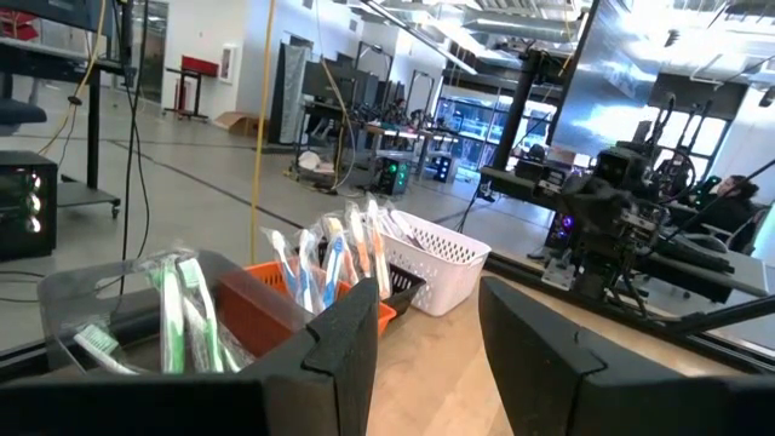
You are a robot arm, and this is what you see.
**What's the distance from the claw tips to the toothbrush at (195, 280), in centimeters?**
28.7

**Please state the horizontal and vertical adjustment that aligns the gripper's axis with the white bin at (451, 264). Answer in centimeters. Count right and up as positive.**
6.6, -16.8

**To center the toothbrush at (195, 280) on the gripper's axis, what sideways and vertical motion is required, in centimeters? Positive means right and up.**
-17.8, -10.5

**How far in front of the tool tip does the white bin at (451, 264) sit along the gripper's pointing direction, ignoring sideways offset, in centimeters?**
35.8

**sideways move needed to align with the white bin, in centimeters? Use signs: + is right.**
6.6

